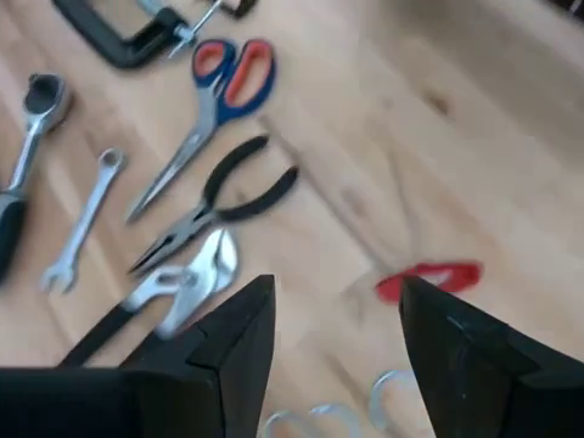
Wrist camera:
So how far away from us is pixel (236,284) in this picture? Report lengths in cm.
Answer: Approx. 30.6 centimetres.
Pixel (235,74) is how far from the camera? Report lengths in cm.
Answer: Approx. 35.7 centimetres.
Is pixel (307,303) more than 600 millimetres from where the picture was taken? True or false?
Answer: False.
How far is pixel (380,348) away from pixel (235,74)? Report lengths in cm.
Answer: Approx. 26.3 centimetres.
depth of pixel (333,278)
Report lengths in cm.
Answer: Approx. 30.2 centimetres.
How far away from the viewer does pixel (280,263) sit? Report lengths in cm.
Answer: Approx. 30.9 centimetres.
